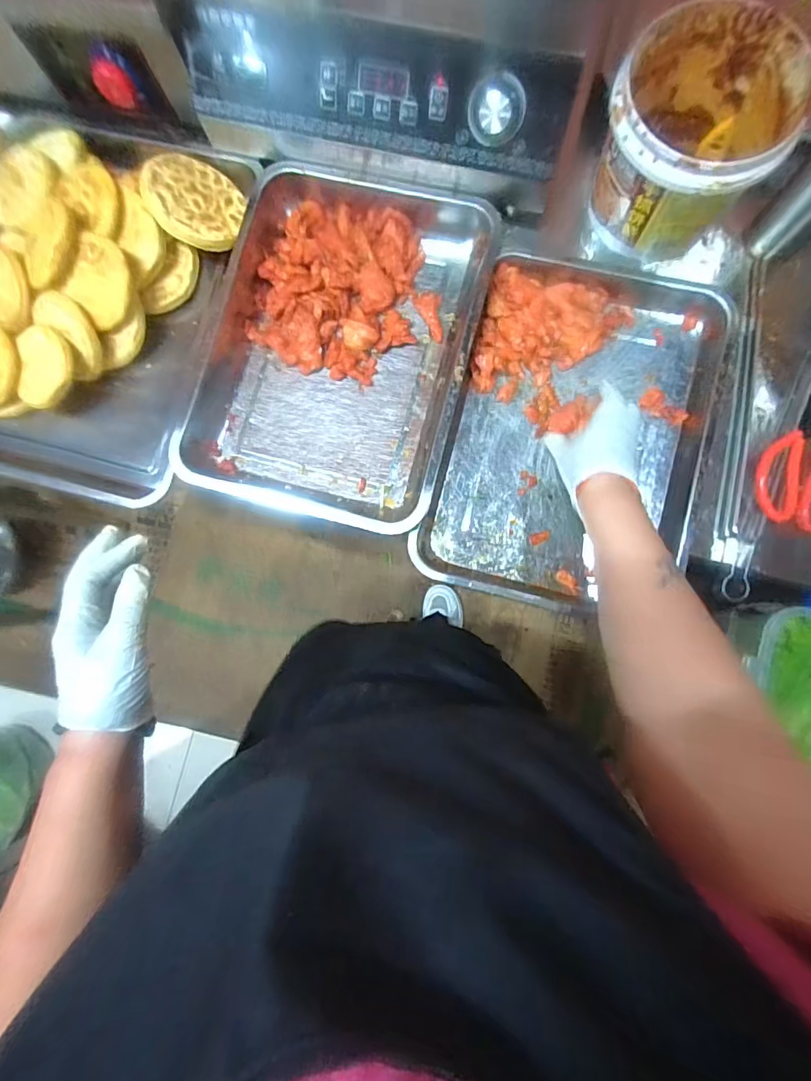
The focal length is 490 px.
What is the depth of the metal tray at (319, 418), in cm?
55.1
